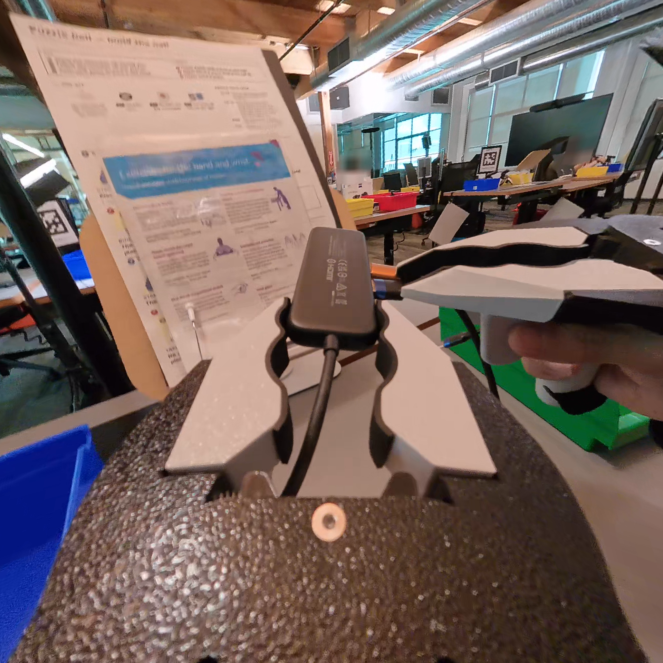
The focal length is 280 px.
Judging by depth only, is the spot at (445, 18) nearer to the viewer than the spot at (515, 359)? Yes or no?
No

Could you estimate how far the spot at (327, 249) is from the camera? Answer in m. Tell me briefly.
Around 0.166 meters.

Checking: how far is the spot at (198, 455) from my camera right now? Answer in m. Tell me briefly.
0.065 meters from the camera.

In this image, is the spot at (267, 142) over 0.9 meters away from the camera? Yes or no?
No

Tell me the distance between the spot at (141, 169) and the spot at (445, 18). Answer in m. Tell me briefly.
Best guess: 4.872 meters.

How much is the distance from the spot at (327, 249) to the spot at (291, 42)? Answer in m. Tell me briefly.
I get 6.589 meters.

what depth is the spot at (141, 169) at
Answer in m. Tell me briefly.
I'd estimate 0.324 meters.

